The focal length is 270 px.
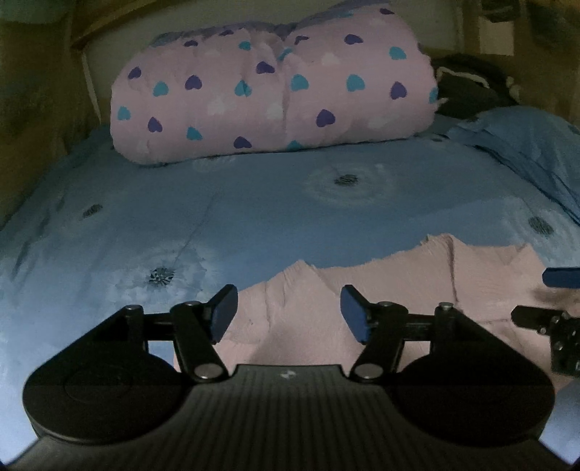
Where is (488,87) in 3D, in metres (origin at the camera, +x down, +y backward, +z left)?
(-0.546, -0.738, -0.775)

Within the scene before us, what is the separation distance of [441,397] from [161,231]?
465mm

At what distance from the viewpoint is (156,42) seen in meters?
0.63

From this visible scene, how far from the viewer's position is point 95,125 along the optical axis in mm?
1073

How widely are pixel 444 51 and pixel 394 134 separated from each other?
819 mm

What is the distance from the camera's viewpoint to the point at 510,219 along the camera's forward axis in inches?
13.02

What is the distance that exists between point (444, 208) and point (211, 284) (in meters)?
0.36

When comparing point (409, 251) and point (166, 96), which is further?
point (166, 96)

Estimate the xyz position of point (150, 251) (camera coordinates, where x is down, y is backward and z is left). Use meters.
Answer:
(0.038, -0.386, 0.219)

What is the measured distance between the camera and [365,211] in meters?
0.41

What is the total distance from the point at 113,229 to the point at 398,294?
20.02 inches

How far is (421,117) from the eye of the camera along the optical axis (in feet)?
1.88

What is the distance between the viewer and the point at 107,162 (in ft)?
2.76

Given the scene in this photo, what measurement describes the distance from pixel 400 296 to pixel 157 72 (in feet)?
2.29

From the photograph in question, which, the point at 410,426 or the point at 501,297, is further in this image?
the point at 501,297

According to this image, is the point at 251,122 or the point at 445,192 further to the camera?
the point at 251,122

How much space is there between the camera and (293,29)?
24.56 inches

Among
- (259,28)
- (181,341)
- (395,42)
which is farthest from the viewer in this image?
(259,28)

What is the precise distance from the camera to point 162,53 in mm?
550

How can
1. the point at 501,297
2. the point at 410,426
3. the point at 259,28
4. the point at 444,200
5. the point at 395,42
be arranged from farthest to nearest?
the point at 259,28 > the point at 395,42 > the point at 444,200 > the point at 501,297 > the point at 410,426

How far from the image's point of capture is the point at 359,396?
0.05 metres

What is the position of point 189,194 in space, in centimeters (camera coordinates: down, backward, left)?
(-6.7, -52.4, 20.5)

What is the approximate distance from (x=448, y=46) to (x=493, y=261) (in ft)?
4.01
